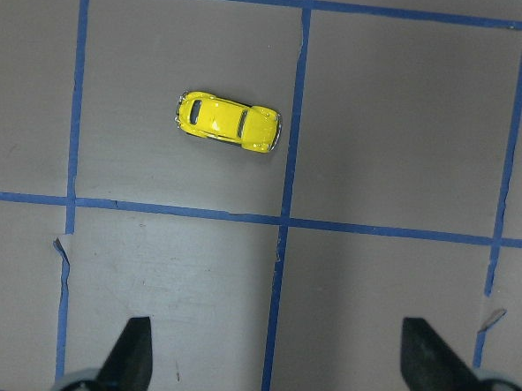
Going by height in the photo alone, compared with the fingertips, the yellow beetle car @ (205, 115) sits higher.
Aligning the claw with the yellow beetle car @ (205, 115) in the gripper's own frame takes 0.05m left and 0.10m up.
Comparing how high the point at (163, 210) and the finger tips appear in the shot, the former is higher.
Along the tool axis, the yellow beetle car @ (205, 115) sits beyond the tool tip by 0.28m.
